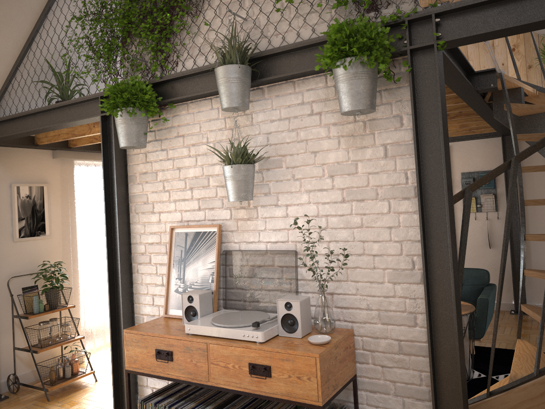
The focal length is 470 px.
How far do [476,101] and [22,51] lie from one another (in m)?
3.77

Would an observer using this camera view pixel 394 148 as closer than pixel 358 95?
No

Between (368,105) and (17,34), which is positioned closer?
(368,105)

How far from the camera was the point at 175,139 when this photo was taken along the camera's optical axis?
316 cm

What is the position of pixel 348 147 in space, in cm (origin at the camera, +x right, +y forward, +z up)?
(41, 253, 20)

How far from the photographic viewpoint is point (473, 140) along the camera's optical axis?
6.61 m

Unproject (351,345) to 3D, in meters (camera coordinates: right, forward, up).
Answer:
(0.41, 2.44, -0.83)

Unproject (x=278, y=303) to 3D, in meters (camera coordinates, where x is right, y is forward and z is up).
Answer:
(0.03, 2.44, -0.61)

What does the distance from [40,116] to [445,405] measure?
140 inches

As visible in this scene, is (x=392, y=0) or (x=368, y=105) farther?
(x=392, y=0)

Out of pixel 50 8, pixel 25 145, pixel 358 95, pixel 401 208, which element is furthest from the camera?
pixel 25 145

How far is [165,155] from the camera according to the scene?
3.21 meters

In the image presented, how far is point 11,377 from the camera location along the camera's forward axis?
4568mm

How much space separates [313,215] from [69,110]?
2.22m

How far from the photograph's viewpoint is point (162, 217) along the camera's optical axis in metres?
3.22

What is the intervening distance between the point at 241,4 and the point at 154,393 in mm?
2396

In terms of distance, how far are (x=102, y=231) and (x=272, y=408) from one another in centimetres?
364

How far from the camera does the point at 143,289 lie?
3313 millimetres

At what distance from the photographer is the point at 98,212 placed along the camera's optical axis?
5521 mm

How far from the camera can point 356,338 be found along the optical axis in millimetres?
2505

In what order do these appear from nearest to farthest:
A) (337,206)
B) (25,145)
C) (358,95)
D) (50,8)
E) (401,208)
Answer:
1. (358,95)
2. (401,208)
3. (337,206)
4. (50,8)
5. (25,145)

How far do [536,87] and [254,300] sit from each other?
10.1 ft

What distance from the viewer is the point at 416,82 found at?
2.31 m
